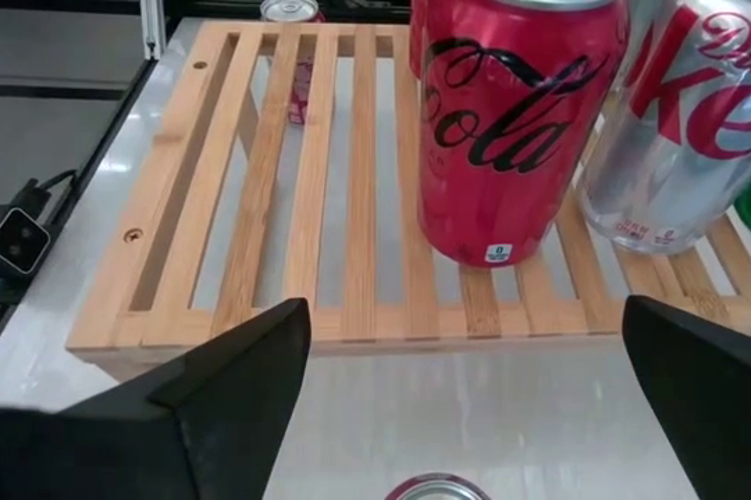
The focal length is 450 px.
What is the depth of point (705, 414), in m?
0.08
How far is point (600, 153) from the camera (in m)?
0.21
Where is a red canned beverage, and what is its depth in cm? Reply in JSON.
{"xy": [522, 56], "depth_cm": 12.4}
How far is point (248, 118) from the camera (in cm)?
27.3
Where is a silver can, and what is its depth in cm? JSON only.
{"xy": [741, 63], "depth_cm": 14.0}
